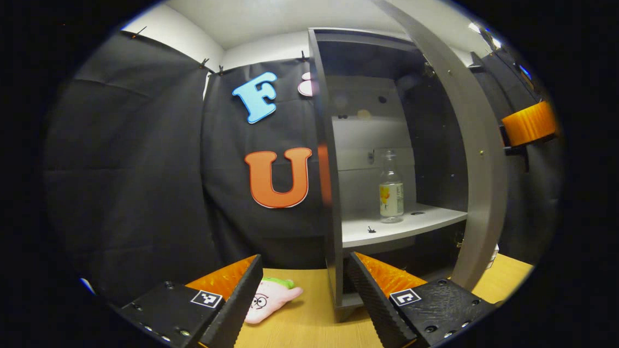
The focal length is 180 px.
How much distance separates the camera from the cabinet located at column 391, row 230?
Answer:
~335mm
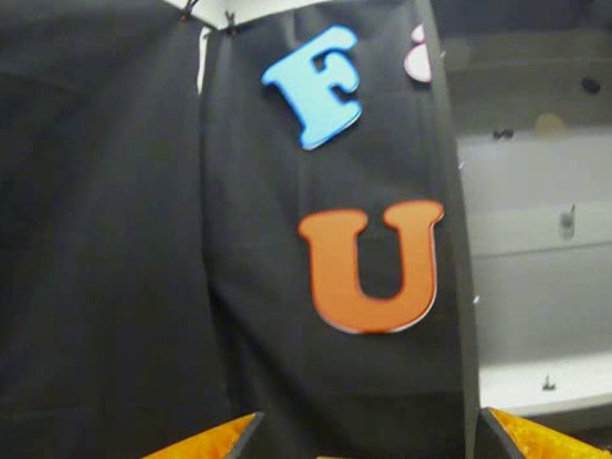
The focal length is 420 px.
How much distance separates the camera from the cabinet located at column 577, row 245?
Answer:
~539mm
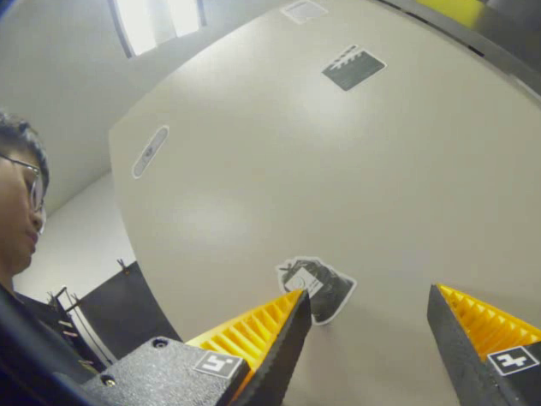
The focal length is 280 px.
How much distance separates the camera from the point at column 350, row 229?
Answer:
~148mm
